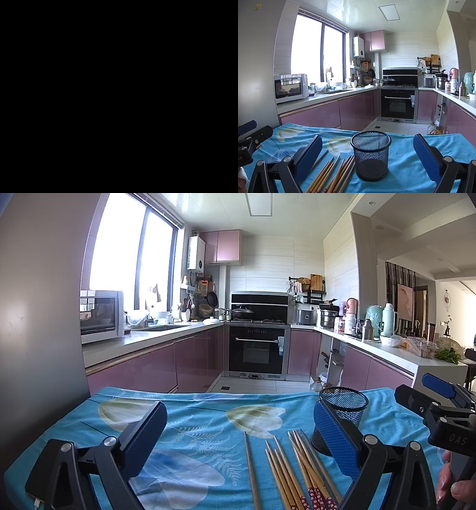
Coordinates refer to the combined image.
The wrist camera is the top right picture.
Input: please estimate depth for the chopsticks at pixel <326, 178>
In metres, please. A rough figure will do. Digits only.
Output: 0.21
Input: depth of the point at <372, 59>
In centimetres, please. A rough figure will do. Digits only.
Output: 306
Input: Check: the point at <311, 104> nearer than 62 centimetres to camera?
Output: Nope
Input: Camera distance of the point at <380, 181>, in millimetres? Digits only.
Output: 200
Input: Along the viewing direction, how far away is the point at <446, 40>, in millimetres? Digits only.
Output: 1468
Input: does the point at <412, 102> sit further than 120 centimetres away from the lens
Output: Yep
